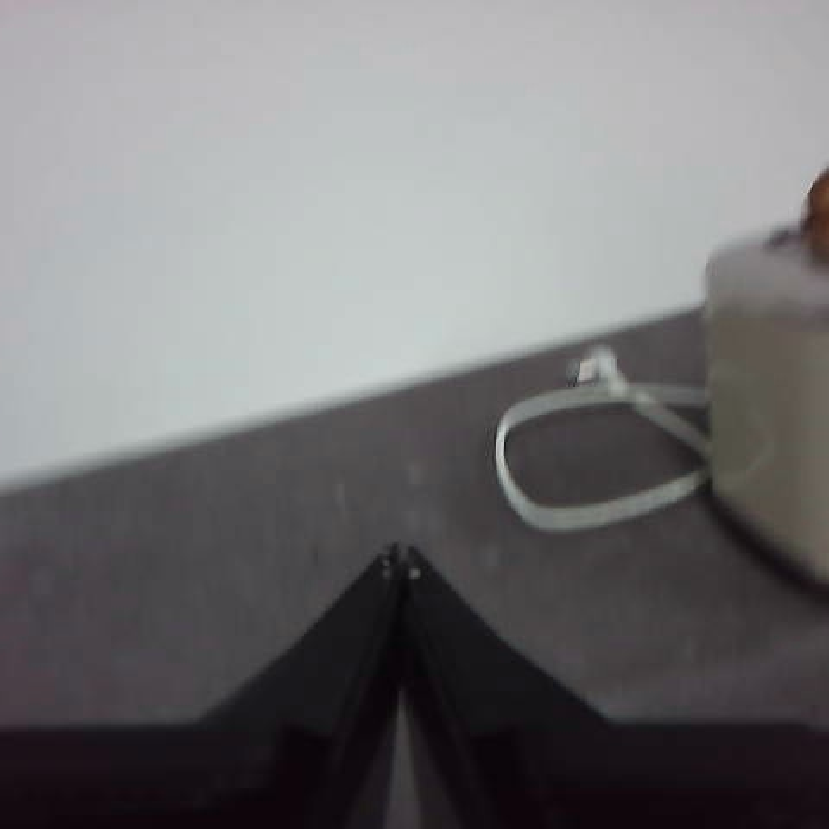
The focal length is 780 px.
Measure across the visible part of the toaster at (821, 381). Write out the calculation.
Real size ~ 17.0 cm
Edges: (821, 261), (821, 581)
Size in the image = 581 - 261 = 320 px
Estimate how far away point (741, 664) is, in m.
0.412
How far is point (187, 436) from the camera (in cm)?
83.3
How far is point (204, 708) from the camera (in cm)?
46.6
